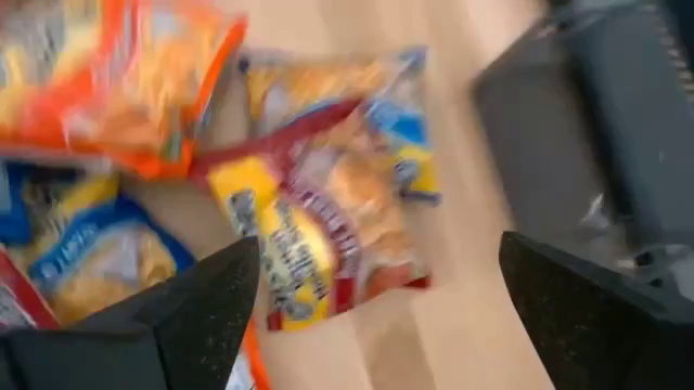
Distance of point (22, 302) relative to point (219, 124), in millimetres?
139mm

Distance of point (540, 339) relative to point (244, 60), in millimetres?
234mm

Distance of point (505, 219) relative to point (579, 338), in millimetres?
241mm

